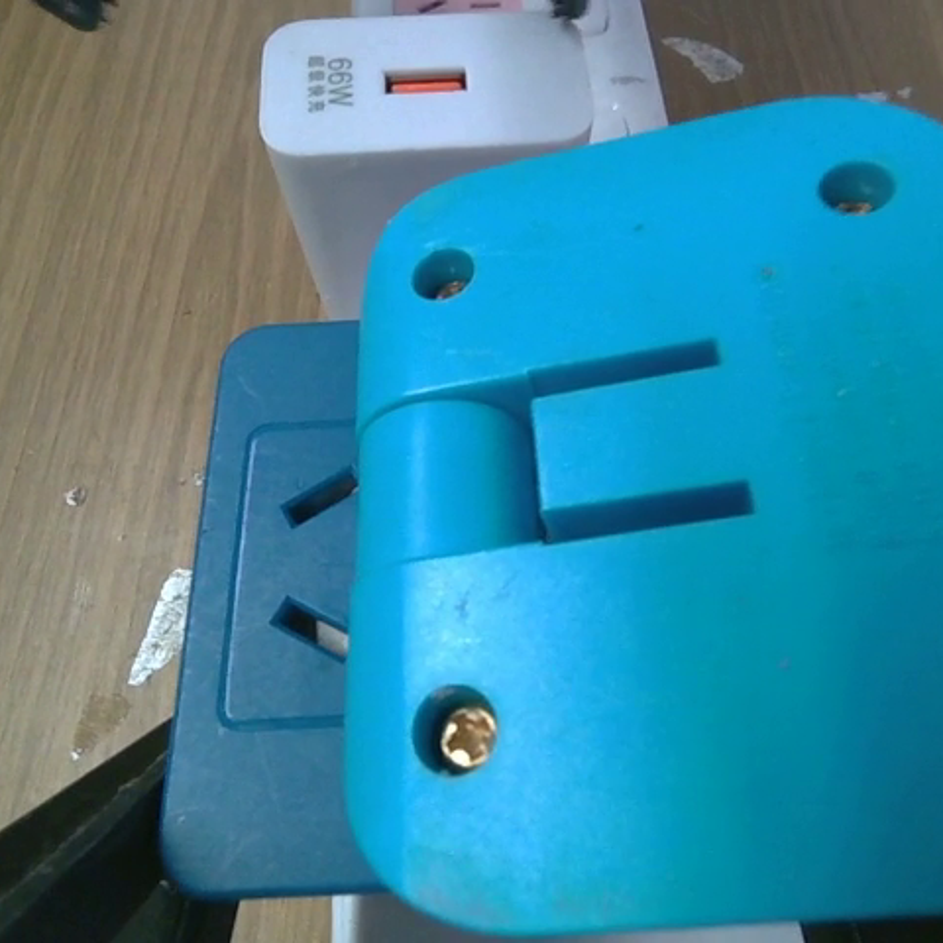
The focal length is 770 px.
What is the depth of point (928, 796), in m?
0.046
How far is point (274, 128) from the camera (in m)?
0.113
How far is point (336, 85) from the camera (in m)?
0.116
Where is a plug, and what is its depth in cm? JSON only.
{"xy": [380, 107], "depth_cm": 11.5}
